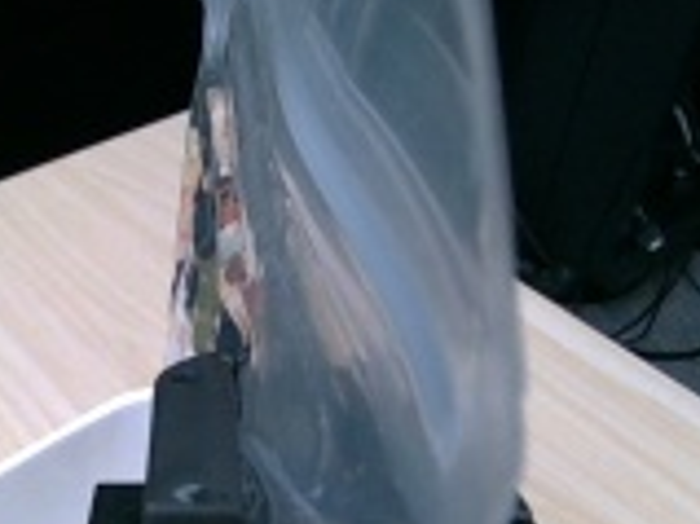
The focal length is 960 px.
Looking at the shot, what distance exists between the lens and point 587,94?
138.4cm

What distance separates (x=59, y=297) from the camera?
1.488 ft

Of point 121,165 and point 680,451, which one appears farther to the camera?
point 121,165

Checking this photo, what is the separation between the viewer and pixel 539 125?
4.726ft

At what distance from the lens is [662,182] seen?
1.542 m

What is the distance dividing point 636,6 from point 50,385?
1.082 metres

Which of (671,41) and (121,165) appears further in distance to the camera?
(671,41)

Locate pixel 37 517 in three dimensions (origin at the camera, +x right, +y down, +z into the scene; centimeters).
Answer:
(-9.3, 7.6, 27.1)

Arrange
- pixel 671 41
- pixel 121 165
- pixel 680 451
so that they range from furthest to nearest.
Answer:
1. pixel 671 41
2. pixel 121 165
3. pixel 680 451

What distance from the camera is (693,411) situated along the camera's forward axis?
1.453 ft

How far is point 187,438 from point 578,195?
55.35 inches

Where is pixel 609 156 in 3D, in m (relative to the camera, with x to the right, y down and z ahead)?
(0.347, -0.140, 1.403)

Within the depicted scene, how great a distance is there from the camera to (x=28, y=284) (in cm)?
45.9

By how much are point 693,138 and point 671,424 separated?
119.0cm

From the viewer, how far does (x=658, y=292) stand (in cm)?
160.4

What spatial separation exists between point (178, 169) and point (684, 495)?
312 mm

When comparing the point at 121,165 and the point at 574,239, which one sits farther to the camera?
the point at 574,239

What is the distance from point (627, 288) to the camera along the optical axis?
155.7 cm

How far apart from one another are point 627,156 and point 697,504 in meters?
1.044

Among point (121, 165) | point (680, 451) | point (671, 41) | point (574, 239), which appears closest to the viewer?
point (680, 451)

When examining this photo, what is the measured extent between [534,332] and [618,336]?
1.104 m

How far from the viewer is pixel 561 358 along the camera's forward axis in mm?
461

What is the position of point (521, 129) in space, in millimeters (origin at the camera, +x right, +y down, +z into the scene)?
(238, -186, 1458)
